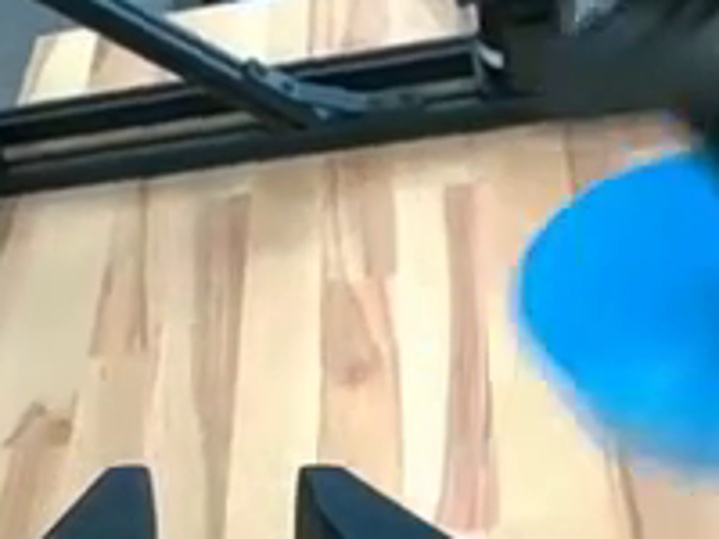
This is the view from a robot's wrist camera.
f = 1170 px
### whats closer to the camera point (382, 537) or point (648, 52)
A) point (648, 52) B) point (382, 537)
B) point (382, 537)

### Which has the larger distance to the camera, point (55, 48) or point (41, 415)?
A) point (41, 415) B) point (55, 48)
B) point (55, 48)

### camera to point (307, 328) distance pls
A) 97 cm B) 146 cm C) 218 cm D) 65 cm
D) 65 cm

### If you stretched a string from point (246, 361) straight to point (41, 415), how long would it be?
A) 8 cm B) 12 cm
B) 12 cm

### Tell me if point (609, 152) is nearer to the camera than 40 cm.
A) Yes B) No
B) No

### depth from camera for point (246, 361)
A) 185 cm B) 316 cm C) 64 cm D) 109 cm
C) 64 cm

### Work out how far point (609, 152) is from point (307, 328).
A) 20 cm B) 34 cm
A) 20 cm

